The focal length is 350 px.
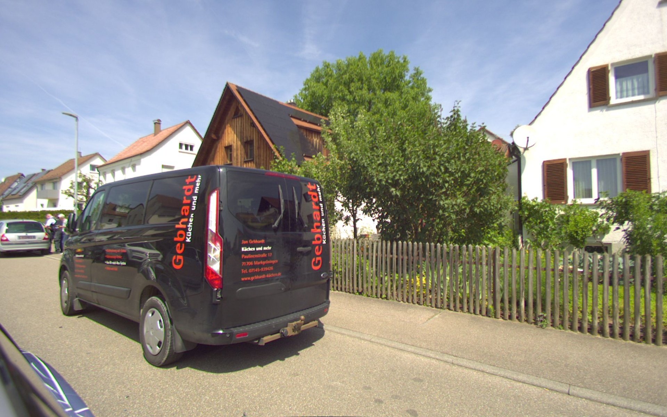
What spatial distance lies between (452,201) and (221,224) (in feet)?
14.4

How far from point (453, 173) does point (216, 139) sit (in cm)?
1951

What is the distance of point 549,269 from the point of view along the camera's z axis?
17.6 ft

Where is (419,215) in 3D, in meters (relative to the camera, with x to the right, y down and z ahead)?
(1.74, 0.15, 6.64)

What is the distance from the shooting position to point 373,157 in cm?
660

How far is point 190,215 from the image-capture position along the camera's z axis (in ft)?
10.3

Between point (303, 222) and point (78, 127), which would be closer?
point (303, 222)

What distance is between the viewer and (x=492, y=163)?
5.83m

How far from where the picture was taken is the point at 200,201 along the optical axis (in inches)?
126

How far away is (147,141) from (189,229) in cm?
3971

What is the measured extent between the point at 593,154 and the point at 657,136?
4.84 ft

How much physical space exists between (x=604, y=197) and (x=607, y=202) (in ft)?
6.38

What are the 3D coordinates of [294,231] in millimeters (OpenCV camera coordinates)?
(-361, 254, 3710)

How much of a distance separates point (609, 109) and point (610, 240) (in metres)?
3.83

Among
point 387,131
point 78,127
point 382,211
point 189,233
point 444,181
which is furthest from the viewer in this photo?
point 78,127

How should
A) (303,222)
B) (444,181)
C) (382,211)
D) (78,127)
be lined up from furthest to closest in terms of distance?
(78,127) → (382,211) → (444,181) → (303,222)

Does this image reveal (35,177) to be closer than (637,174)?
No

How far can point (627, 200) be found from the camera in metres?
8.46

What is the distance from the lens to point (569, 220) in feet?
35.3

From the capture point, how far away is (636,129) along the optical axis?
9991 millimetres

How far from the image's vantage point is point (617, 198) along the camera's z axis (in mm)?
8954

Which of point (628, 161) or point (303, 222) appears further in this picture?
point (628, 161)

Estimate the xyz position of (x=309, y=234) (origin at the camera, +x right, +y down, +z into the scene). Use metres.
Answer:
(-0.20, 0.29, 3.83)
